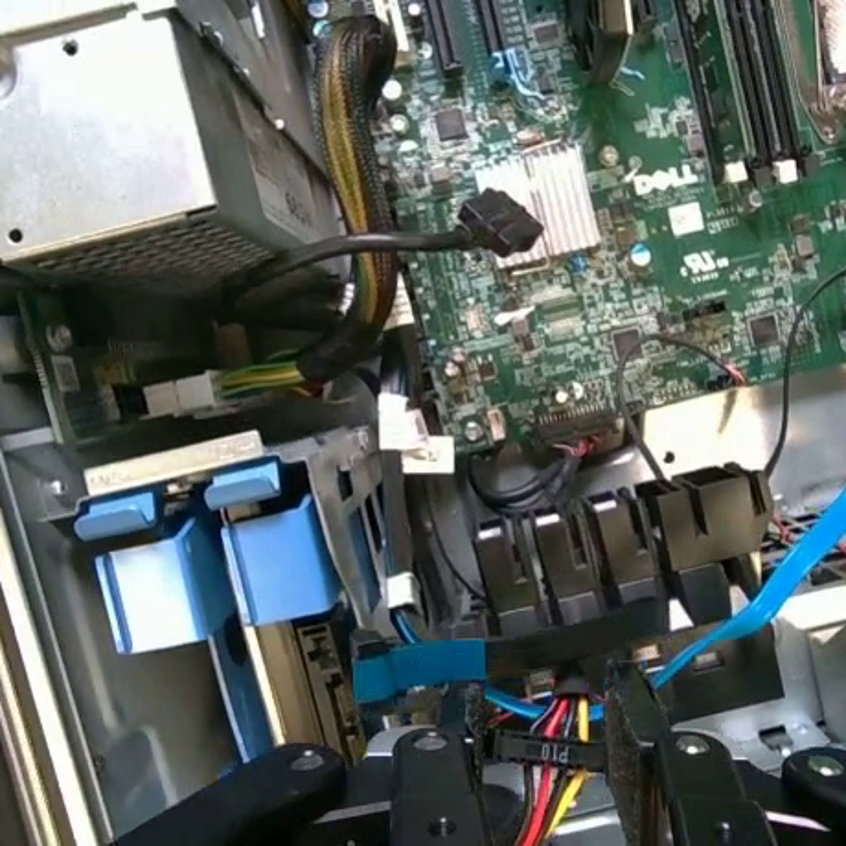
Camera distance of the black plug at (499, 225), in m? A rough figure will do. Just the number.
0.24
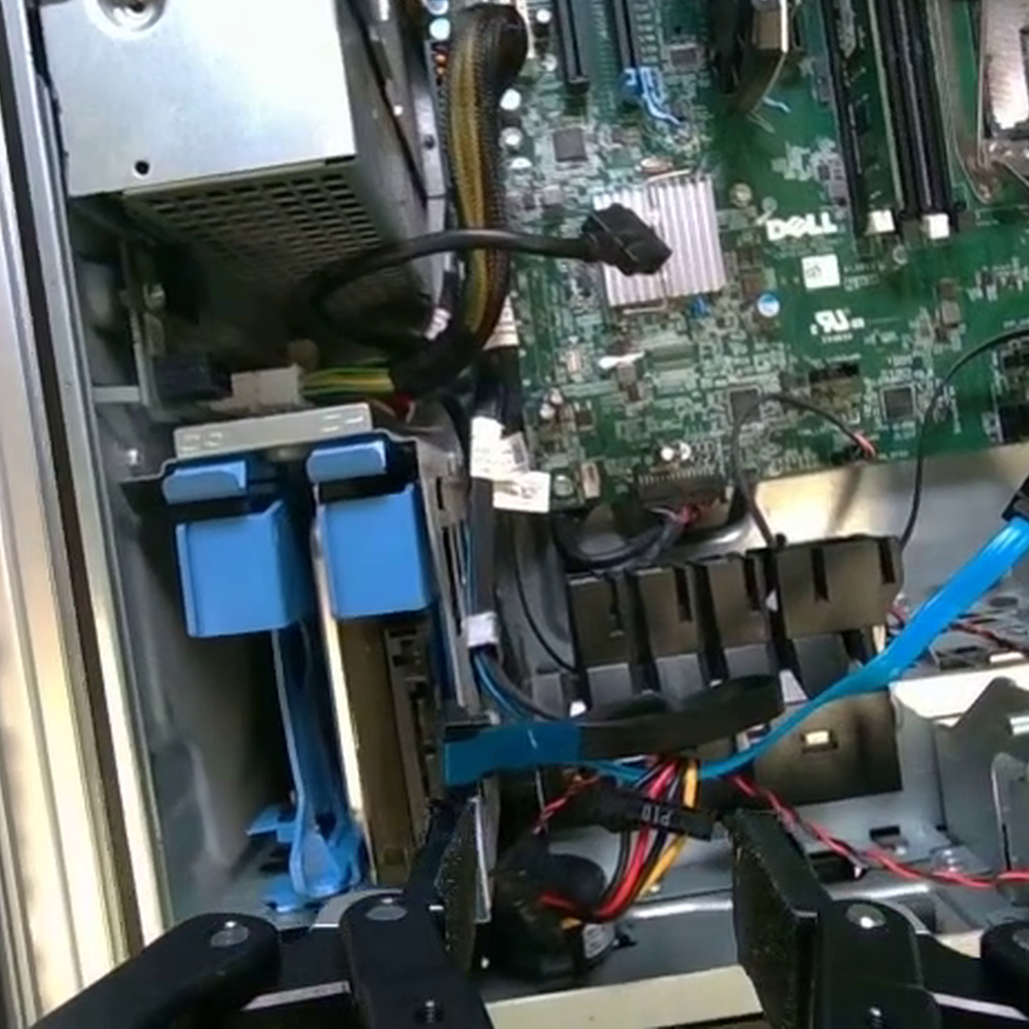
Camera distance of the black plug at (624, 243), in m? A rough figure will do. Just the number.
0.26
